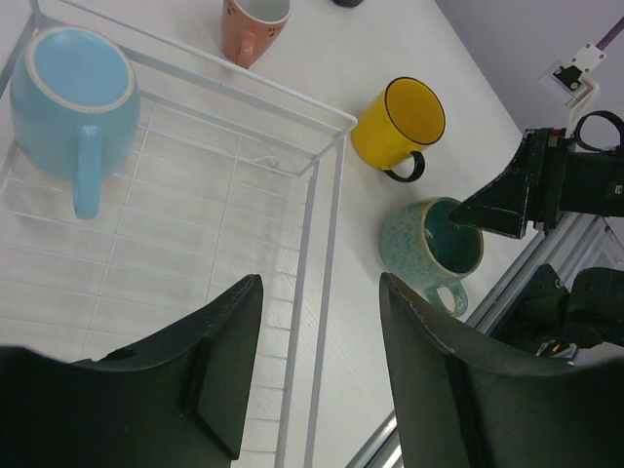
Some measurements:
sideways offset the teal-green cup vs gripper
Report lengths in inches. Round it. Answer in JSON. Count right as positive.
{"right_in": 4}
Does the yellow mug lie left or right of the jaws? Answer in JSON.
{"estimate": "right"}
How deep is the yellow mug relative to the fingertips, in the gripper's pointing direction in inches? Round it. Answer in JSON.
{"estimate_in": 11}
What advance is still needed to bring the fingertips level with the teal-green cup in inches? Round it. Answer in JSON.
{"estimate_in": 7}
